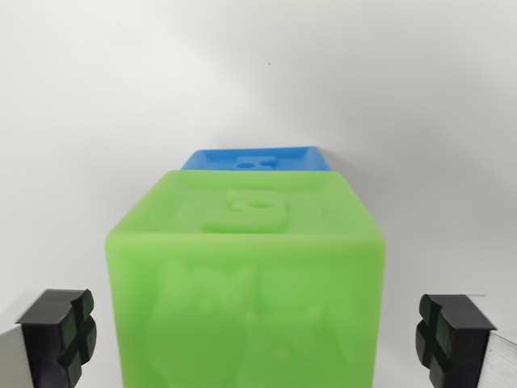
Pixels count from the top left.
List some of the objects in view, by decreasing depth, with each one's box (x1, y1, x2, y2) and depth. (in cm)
blue toy block: [183, 146, 330, 171], 16.2 cm
green toy block: [107, 171, 385, 388], 8.2 cm

